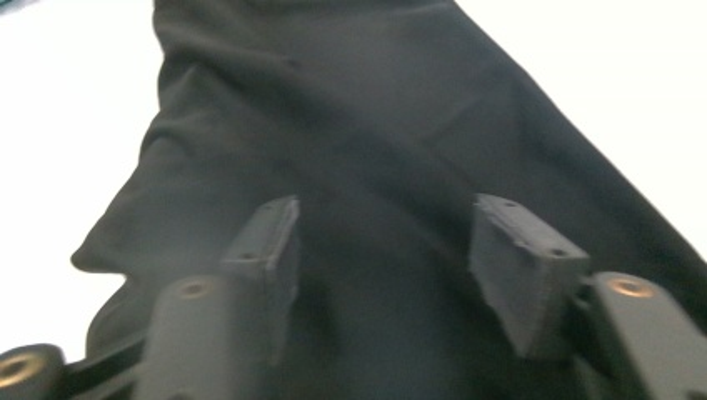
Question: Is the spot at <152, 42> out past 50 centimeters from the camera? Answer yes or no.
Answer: no

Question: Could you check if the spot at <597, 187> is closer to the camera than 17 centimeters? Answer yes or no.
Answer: yes

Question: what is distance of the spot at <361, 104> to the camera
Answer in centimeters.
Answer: 18.1 centimeters

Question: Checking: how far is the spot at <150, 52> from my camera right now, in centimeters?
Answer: 23.5 centimeters

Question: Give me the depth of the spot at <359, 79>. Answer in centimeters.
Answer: 19.2 centimeters

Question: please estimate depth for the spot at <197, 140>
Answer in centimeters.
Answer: 17.9 centimeters

